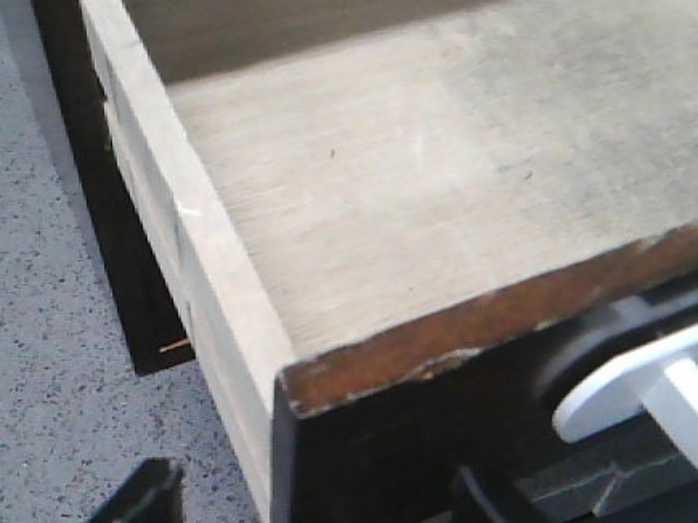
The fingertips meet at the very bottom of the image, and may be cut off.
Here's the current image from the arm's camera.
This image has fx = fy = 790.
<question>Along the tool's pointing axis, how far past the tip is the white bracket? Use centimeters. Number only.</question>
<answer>4.1</answer>
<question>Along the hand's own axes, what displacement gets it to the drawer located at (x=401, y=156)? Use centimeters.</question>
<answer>right 2.9, up 2.4, forward 15.6</answer>
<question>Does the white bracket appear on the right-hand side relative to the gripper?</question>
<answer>yes</answer>
